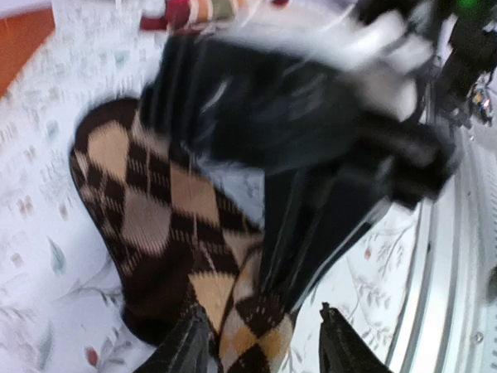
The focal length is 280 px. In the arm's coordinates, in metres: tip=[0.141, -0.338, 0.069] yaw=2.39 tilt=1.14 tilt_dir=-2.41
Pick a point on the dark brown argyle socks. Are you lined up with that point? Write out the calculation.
Dark brown argyle socks: pixel (156, 222)
Where the gripper would land, going straight down: (251, 331)
Offset right in the picture ≈ -0.059 m
Offset up in the picture ≈ 0.066 m
Picture right, in the arm's axes = (cos(yaw), sin(yaw)) = (cos(2.39), sin(2.39)) = (-0.731, 0.683)
Picture up, in the arm's axes = (-sin(yaw), cos(yaw)) = (-0.683, -0.731)
Move = offset right × picture right + offset up × picture up = -0.059 × (-0.731, 0.683) + 0.066 × (-0.683, -0.731) = (-0.002, -0.089) m
Goal = tip + move = (0.141, -0.338) + (-0.002, -0.089) = (0.139, -0.427) m
Length of the move = √((-0.002)² + (-0.089)²) = 0.089 m
Lined up (within 0.02 m)? 0.089 ≥ 0.02, so no
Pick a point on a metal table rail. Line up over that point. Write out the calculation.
Metal table rail: pixel (463, 298)
Where the gripper would land, going straight down: (251, 331)
Offset right in the picture ≈ 0.175 m
Offset up in the picture ≈ 0.016 m
Picture right, in the arm's axes = (cos(yaw), sin(yaw)) = (cos(2.39), sin(2.39)) = (-0.731, 0.683)
Picture up, in the arm's axes = (-sin(yaw), cos(yaw)) = (-0.683, -0.731)
Move = offset right × picture right + offset up × picture up = 0.175 × (-0.731, 0.683) + 0.016 × (-0.683, -0.731) = (-0.139, 0.108) m
Goal = tip + move = (0.141, -0.338) + (-0.139, 0.108) = (0.002, -0.230) m
Length of the move = √((-0.139)² + 0.108²) = 0.176 m
Lined up before moving (within 0.02 m)? 0.176 ≥ 0.02, so no
